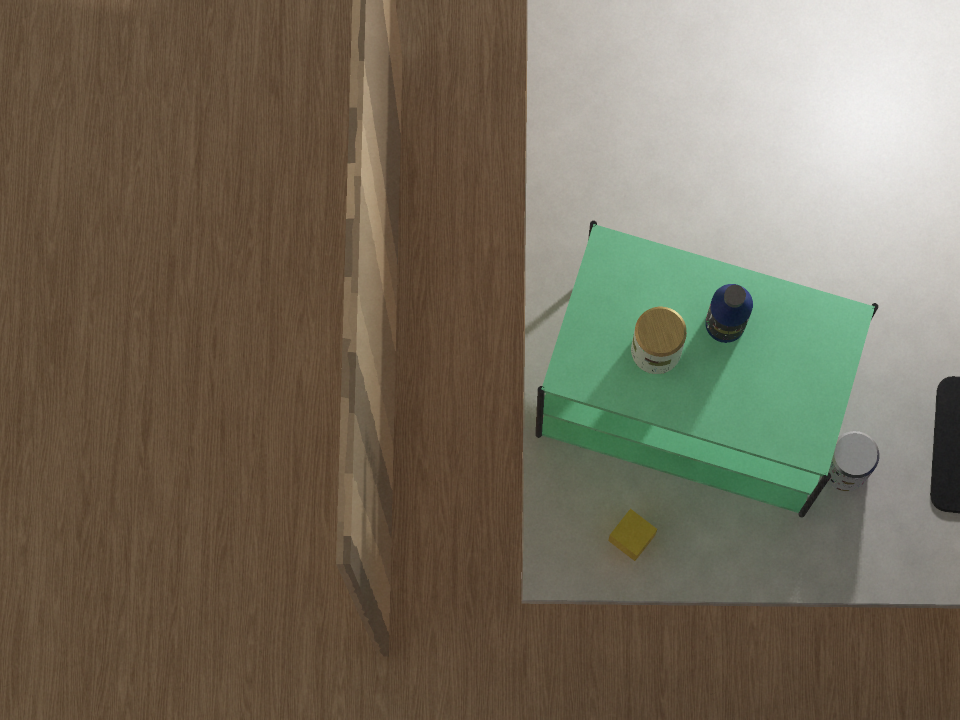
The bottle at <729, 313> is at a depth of 3.2 meters.
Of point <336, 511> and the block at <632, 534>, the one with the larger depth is point <336, 511>.
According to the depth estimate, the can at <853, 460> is 3.5 meters from the camera.
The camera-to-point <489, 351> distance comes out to 4.3 meters.
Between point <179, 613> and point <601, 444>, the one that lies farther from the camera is point <179, 613>.
